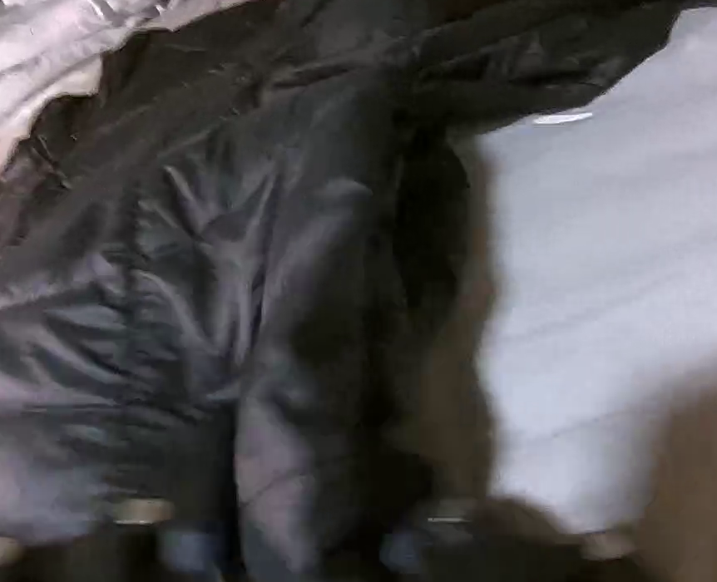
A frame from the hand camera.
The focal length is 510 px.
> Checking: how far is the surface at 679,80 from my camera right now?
That's 15.3 centimeters.
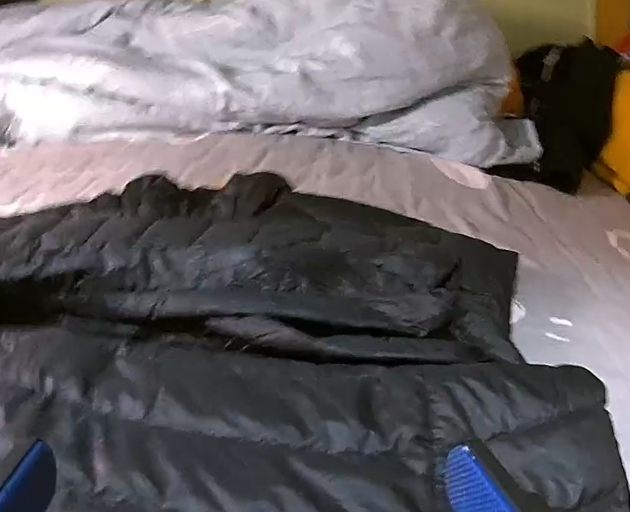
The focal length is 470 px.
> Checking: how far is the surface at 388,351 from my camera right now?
That's 24.0 centimeters.
